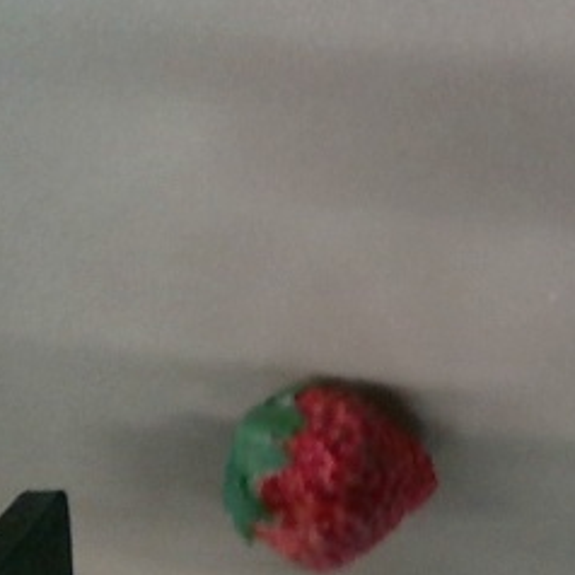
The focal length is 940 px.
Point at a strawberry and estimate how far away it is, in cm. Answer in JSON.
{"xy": [327, 472], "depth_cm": 16.2}
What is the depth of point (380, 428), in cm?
17.0
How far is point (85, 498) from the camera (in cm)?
18.6
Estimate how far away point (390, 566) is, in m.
0.188
